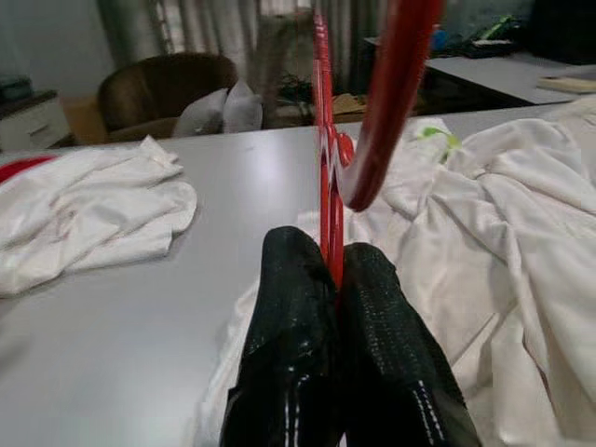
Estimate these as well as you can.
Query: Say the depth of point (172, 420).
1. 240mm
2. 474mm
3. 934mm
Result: 1
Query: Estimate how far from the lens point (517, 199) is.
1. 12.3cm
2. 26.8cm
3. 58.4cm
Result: 2
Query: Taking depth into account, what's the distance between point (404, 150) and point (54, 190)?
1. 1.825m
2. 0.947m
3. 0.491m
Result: 3
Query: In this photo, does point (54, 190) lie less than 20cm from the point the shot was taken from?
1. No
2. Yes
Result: 1
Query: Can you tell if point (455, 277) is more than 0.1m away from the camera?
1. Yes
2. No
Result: 1
